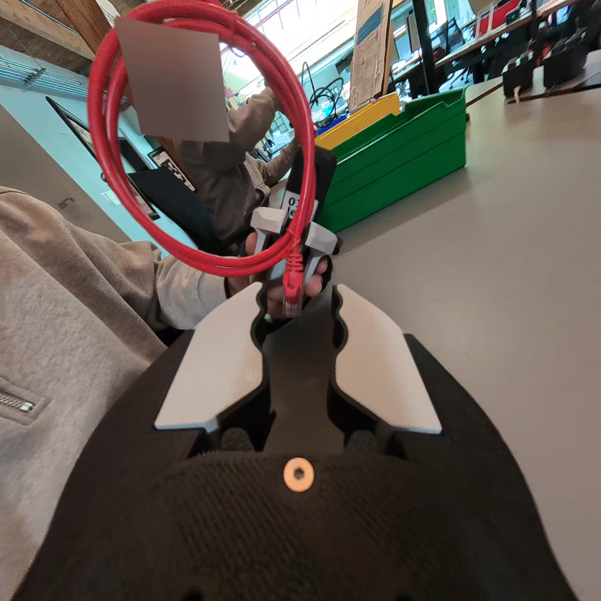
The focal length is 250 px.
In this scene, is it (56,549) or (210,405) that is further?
(210,405)

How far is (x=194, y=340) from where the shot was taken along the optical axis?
0.294 feet

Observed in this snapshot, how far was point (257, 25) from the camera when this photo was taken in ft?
15.890

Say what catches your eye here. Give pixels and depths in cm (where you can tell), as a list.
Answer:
- grey matte table (488,228): 26.2 cm
- green plastic bin (399,153): 37.5 cm
- yellow plastic bin (361,120)

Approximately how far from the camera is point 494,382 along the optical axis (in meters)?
0.154

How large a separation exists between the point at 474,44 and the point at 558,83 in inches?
88.48

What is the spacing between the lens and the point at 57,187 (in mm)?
3300

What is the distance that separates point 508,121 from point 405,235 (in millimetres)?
344

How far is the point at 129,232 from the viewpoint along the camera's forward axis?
3840 mm

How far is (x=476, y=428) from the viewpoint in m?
0.064

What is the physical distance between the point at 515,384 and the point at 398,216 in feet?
0.972

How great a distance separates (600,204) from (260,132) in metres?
0.897

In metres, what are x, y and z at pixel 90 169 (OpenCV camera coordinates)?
(-3.044, -1.898, 3.662)

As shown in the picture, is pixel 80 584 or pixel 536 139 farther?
pixel 536 139

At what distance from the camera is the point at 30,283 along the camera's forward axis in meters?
0.228

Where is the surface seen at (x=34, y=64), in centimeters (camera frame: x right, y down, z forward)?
(-369.1, -327.8, 350.0)

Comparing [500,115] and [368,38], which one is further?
[368,38]

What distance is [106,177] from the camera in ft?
0.394
